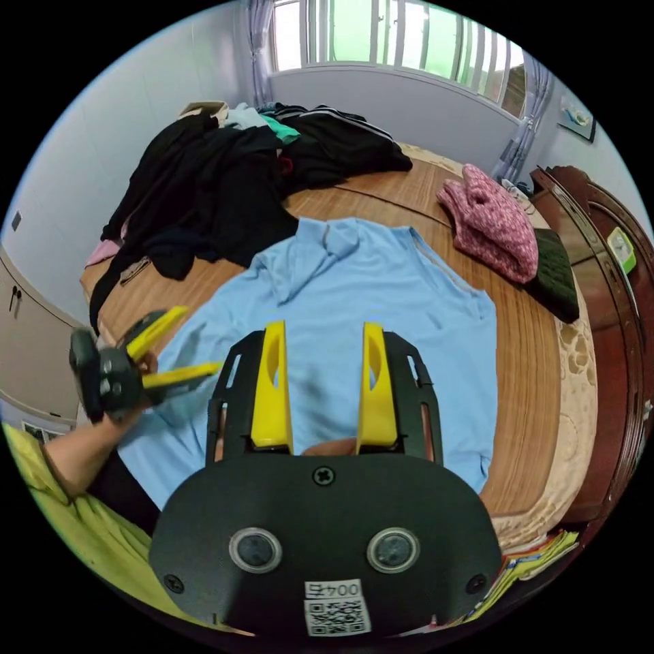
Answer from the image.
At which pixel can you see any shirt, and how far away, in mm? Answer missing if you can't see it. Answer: (x=174, y=344), 322 millimetres
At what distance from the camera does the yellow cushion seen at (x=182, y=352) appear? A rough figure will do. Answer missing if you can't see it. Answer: missing
